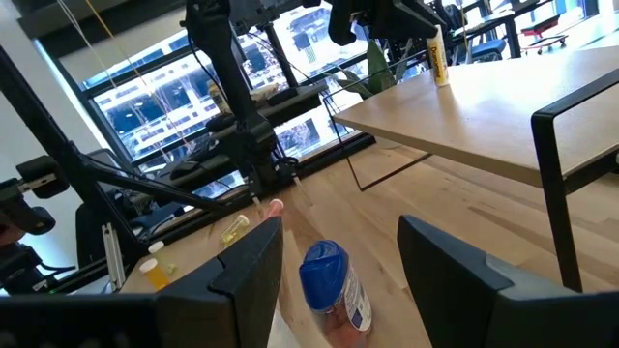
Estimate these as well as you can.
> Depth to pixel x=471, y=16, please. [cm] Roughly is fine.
241
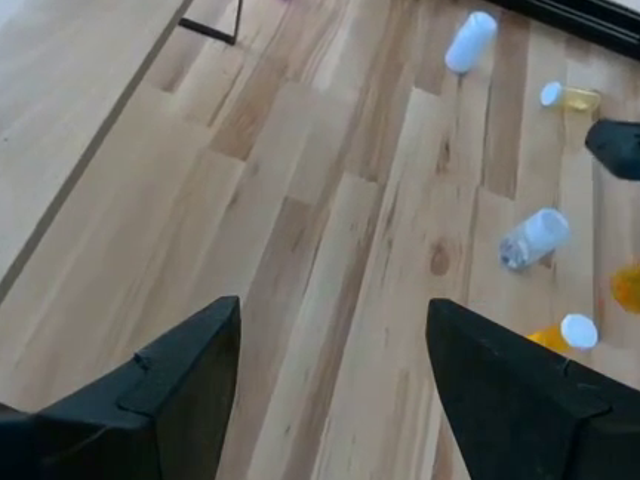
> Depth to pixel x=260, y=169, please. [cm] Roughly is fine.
44
